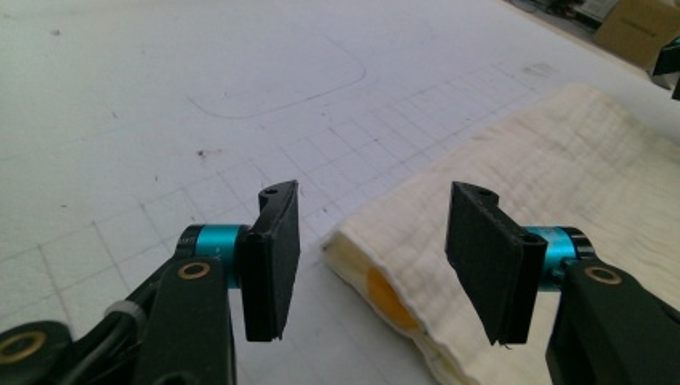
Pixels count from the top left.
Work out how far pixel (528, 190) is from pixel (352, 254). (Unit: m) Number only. 0.142
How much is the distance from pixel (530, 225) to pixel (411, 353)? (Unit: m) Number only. 0.115
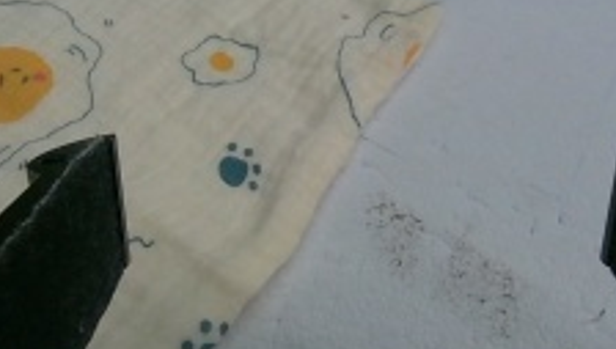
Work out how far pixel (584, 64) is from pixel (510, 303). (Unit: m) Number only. 0.114
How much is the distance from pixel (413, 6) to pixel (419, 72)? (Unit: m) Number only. 0.041
